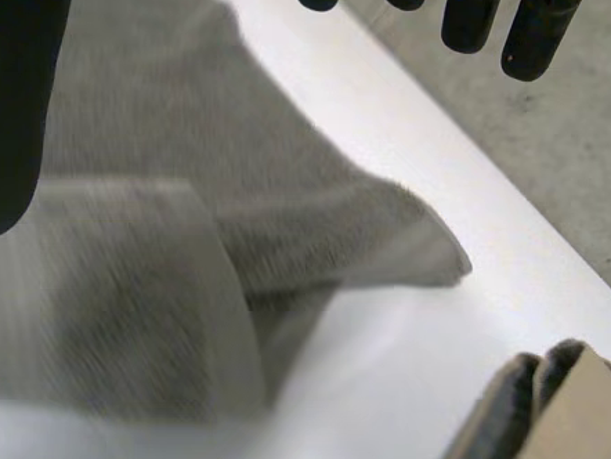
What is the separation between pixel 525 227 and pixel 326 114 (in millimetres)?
252

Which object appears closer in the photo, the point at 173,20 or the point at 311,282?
the point at 311,282

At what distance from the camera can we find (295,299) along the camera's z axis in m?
0.299

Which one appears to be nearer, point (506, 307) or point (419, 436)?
point (419, 436)

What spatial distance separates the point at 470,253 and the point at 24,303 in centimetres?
34.2

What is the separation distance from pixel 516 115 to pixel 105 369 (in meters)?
0.537

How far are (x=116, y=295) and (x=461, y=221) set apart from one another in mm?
329

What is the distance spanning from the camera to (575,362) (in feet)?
0.944

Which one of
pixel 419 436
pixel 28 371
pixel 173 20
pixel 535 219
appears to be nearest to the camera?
pixel 28 371

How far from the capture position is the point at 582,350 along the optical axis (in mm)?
292

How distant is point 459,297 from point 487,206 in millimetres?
173

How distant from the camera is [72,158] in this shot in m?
0.277

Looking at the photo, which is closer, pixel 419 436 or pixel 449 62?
pixel 419 436

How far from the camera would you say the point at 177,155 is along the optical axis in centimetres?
32.2

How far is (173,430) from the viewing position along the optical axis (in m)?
0.214

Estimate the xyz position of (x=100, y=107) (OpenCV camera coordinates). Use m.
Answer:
(-0.120, -0.071, 0.312)

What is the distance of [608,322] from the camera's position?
52.6 cm

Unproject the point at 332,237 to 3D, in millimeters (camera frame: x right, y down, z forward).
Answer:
(17, 5, 349)

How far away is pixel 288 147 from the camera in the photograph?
1.286 feet

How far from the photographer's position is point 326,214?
14.23 inches

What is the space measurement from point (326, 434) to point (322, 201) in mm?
161

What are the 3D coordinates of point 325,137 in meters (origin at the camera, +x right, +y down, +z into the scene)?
(0.016, -0.074, 0.433)

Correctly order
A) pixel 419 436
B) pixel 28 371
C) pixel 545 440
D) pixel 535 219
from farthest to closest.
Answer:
pixel 535 219 → pixel 419 436 → pixel 545 440 → pixel 28 371
